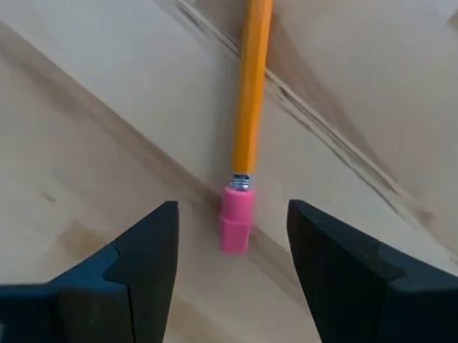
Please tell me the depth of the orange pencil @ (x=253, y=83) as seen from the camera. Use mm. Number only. 105
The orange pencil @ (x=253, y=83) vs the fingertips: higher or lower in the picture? higher
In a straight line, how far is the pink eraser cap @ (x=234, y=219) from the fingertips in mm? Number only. 8
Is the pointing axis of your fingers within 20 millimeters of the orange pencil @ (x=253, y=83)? no
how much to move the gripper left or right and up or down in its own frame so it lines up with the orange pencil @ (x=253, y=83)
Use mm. 4 to the right; 40 up
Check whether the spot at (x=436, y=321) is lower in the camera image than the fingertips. yes
